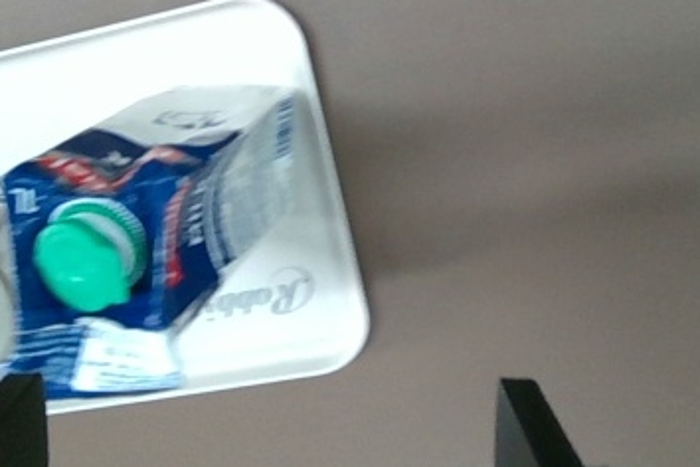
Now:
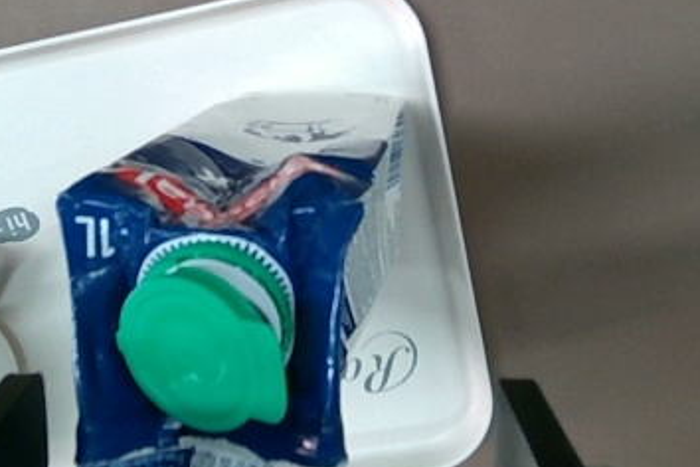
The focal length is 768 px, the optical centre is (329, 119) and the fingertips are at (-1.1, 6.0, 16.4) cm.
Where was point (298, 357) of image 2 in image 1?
[149, 269]
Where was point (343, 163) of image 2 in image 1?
[191, 149]
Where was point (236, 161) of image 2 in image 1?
[136, 146]
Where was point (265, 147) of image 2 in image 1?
[163, 134]
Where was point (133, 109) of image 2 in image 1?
[88, 99]
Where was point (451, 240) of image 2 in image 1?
[333, 196]
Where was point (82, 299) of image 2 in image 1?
[17, 238]
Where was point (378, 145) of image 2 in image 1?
[229, 134]
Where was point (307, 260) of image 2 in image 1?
[150, 212]
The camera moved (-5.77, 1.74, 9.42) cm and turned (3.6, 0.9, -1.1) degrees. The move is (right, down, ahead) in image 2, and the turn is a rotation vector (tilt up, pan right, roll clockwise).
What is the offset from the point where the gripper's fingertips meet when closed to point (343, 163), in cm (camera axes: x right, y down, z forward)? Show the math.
In image 1: (191, 149)
Lens distortion: small
Corrected for the turn = (191, 149) rotated by (-3.6, -0.9, 1.1) degrees = (177, 195)
Parallax in x = 177 - 343 = -166 px
Pixels from centre = 177 - 329 = -152 px
Depth = (focal length * move right - pixels from centre * move ahead) / parallax = (768 * (-5.77) - (-152) * 9.42) / (-166) = (-4431.36 - (-1431.84)) / (-166) = -2999.52 / (-166) = 18.1 cm
Right of the camera = (x - centre x) * depth / focal length = (343 - 329) * 18.1 / 768 = 0.3 cm
Down from the camera = (y - centre y) * depth / focal length = (163 - 119) * 18.1 / 768 = 1.0 cm
From the fingertips = (right, down, depth) - fingertips = (0.3, 1.0, 18.1) - (-1.1, 6.0, 16.4) = (1.4, -5.0, 1.7) cm
Would closing now pinch that exact spot? no
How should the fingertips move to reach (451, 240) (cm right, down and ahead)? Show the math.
In image 1: (333, 196)
Lens distortion: small
Corrected for the turn = (333, 196) rotated by (-3.6, -0.9, 1.1) degrees = (319, 245)
Parallax in x = 319 - 451 = -132 px
Pixels from centre = 319 - 329 = -10 px
Depth = (focal length * move right - pixels from centre * move ahead) / parallax = (768 * (-5.77) - (-10) * 9.42) / (-132) = (-4431.36 - (-94.2)) / (-132) = -4337.16 / (-132) = 32.9 cm
Right of the camera = (x - centre x) * depth / focal length = (451 - 329) * 32.9 / 768 = 5.2 cm
Down from the camera = (y - centre y) * depth / focal length = (240 - 119) * 32.9 / 768 = 5.2 cm
From the fingertips = (right, down, depth) - fingertips = (5.2, 5.2, 32.9) - (-1.1, 6.0, 16.4) = (6.3, -0.8, 16.5) cm
Would closing now pinch that exact spot? no
